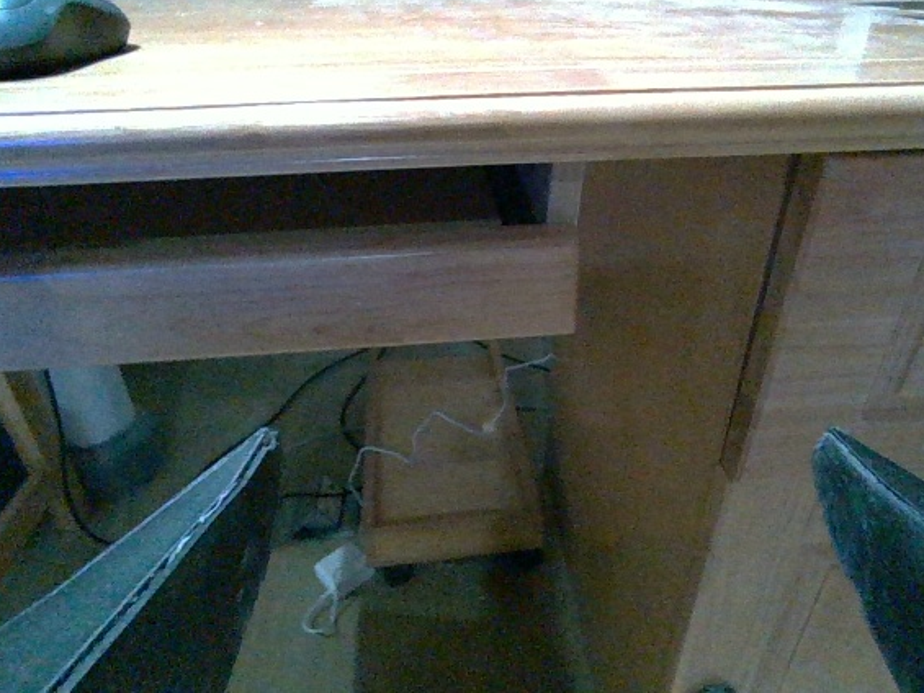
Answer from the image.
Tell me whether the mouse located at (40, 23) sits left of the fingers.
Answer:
Yes.
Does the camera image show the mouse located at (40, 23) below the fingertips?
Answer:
No.
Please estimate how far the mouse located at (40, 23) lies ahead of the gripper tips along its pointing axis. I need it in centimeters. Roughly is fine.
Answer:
22
